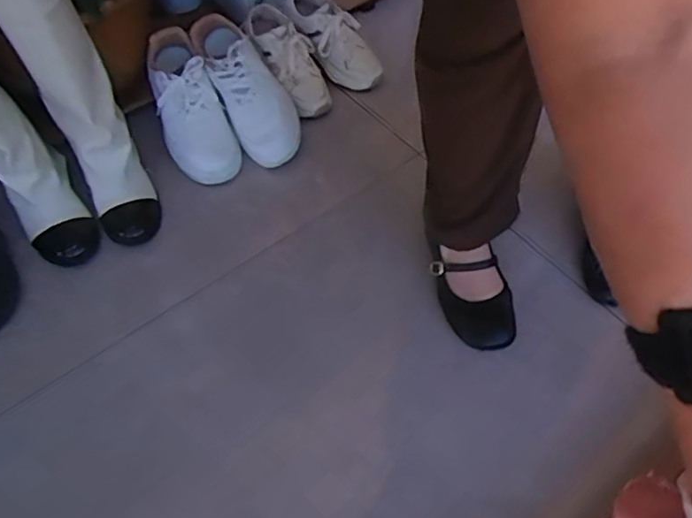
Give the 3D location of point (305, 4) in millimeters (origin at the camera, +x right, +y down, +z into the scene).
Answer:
(-72, -459, 1064)

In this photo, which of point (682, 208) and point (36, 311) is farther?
point (36, 311)

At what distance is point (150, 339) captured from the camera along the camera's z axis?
82.6 cm

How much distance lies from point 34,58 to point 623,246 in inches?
30.12

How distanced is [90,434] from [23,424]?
0.250 feet

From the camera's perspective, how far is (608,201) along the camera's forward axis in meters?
0.212

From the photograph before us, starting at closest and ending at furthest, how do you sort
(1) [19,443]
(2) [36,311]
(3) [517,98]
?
1. (3) [517,98]
2. (1) [19,443]
3. (2) [36,311]

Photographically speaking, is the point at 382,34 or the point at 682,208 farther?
the point at 382,34

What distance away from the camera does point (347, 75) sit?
1.068 m

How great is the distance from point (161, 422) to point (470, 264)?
0.455 meters

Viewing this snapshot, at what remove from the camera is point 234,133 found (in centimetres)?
96.5

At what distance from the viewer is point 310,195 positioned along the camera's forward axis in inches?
39.47

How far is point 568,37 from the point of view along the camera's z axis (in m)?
0.209

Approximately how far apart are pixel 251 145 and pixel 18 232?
1.256 feet

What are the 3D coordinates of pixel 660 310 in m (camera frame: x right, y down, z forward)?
(0.118, 0.019, 0.217)

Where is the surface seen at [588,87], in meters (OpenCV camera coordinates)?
(0.089, -0.063, 0.209)

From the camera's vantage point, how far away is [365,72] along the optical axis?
1.075 m

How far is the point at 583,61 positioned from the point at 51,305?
805 millimetres

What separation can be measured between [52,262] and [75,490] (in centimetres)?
31.7

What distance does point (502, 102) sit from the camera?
634 millimetres

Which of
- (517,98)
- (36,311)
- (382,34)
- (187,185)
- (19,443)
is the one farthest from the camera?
(382,34)

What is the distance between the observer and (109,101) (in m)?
0.818

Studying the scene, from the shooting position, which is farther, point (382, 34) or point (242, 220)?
point (382, 34)
